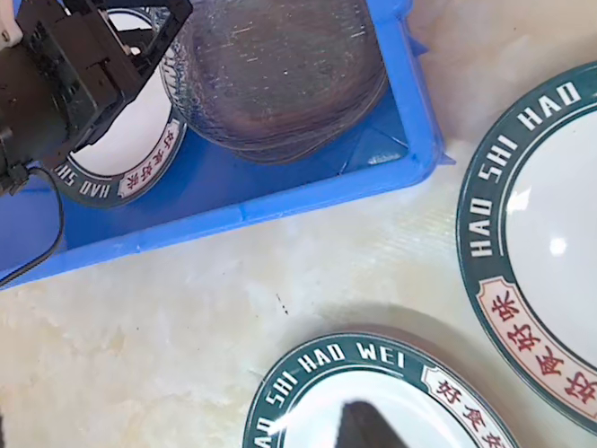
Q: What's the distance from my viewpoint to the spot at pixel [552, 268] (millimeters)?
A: Maybe 374 mm.
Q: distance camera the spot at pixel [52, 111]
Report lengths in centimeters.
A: 27.9 cm.
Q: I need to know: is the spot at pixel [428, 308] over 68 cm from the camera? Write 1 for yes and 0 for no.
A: 0
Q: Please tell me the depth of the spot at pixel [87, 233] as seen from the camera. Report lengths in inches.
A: 20.3 in.
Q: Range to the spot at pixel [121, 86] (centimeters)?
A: About 28.1 cm.
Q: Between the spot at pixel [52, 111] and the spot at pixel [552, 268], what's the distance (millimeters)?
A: Straight line: 278 mm.
